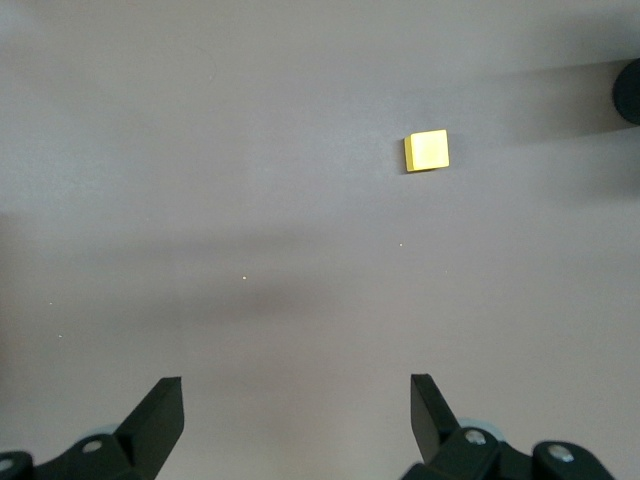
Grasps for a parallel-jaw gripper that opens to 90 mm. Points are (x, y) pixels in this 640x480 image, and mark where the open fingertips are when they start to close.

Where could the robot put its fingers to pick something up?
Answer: [[397, 167], [449, 135]]

